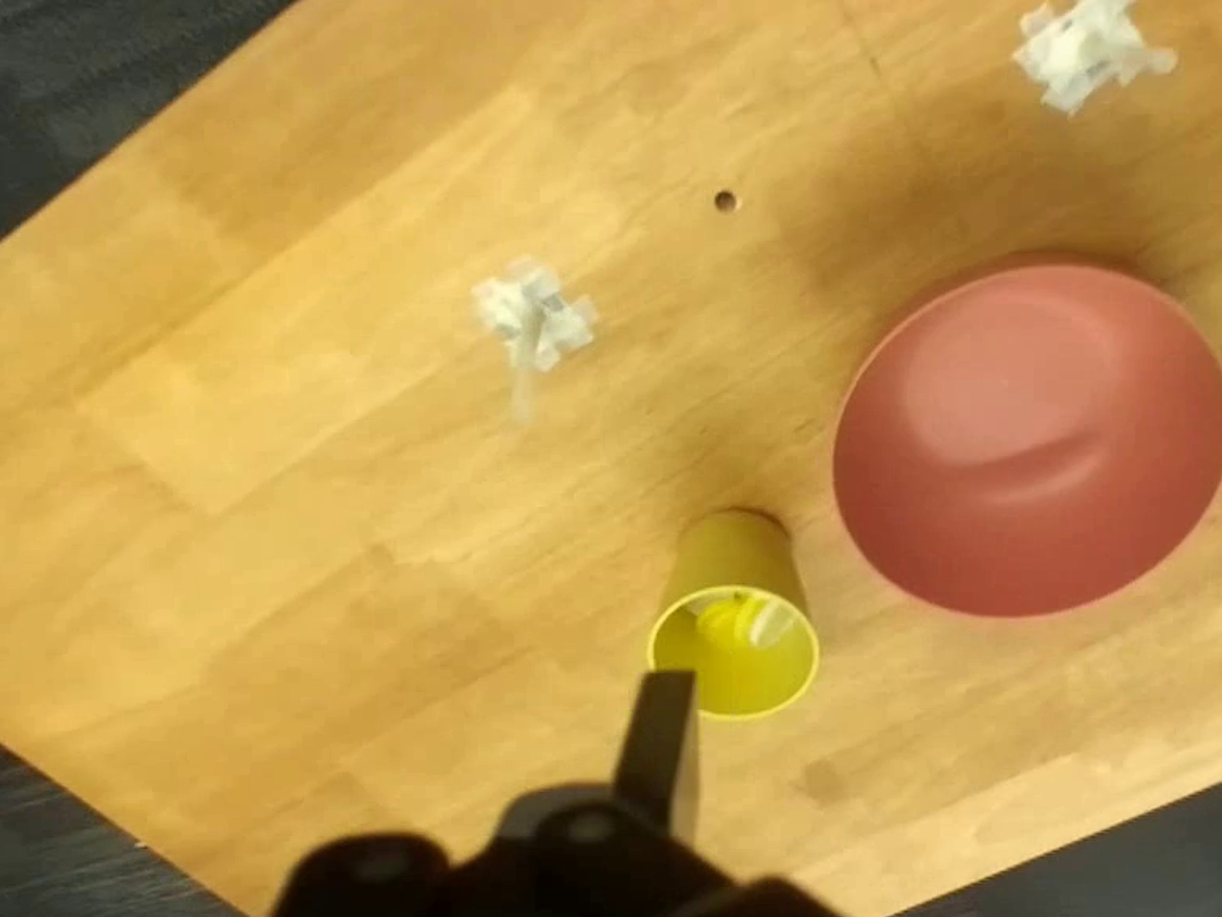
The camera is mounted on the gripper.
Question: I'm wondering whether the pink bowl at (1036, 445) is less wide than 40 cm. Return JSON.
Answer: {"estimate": true}

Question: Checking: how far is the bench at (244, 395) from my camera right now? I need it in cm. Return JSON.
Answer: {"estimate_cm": 53.9}

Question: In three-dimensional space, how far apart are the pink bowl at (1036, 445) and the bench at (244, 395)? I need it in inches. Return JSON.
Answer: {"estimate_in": 14.5}

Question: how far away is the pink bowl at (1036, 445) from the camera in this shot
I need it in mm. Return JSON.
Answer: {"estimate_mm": 548}

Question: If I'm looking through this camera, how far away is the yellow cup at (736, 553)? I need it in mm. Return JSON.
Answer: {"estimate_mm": 531}

